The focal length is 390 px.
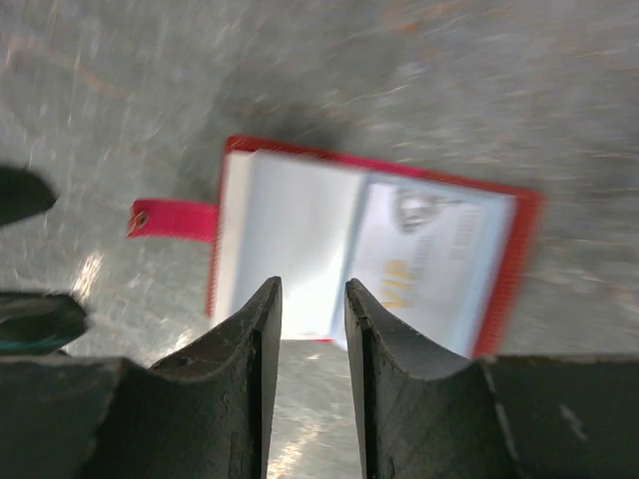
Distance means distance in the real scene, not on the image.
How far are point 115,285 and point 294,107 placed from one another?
167 mm

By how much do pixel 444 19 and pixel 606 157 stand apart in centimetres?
9.7

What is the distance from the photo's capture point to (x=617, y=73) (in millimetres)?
169

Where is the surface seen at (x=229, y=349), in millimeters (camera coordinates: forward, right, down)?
(82, -19, 23)

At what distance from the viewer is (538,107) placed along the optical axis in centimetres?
17.9

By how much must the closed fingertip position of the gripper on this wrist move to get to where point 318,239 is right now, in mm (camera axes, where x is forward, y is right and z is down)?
(55, 2, -19)

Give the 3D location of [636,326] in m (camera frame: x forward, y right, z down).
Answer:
(0.187, 0.154, 0.041)

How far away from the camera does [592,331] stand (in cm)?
19.2

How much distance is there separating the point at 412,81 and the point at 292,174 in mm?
74

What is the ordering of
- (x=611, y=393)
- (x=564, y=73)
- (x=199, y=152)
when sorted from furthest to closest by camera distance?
(x=199, y=152), (x=564, y=73), (x=611, y=393)

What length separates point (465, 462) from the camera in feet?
0.14

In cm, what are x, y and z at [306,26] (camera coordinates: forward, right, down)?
(19.7, -0.6, -10.9)

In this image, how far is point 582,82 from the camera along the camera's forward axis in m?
0.17

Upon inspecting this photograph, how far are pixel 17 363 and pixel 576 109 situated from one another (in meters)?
0.21

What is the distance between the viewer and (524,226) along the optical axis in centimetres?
18.8

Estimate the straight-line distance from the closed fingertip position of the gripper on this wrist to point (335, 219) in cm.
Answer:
6.1

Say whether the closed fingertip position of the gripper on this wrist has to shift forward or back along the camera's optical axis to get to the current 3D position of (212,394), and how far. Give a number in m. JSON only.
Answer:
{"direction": "back", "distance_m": 0.099}

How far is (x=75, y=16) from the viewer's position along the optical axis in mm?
228

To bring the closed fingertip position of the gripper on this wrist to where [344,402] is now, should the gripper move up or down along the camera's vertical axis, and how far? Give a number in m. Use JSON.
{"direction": "down", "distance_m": 0.079}

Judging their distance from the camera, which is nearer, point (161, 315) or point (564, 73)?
point (564, 73)

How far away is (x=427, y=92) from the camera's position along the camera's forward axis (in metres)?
0.19

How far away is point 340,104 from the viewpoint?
200mm

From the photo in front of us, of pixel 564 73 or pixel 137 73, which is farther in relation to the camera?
pixel 137 73

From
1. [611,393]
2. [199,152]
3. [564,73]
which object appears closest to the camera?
[611,393]

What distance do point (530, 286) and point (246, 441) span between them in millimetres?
172

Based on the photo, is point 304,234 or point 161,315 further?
point 161,315

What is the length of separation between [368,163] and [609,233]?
0.388 ft
